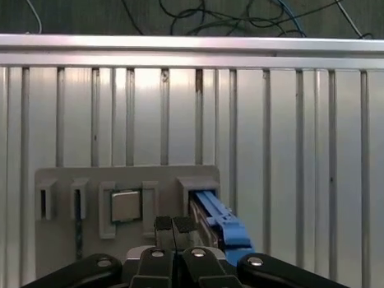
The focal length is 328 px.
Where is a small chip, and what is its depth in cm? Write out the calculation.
Pixel: (126, 206)
Endpoints: (126, 191), (126, 221)
Span in the image = 221 - 191 = 30 px
Physical span: about 3.3 cm
Distance from the camera = focal length * physical span / span in the image = 328 * 3.3 / 30 = 36.1 cm
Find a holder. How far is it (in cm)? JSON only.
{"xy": [63, 180], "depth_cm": 36.2}
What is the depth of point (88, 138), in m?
0.374
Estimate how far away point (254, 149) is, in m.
0.381
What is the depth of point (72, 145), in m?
0.373
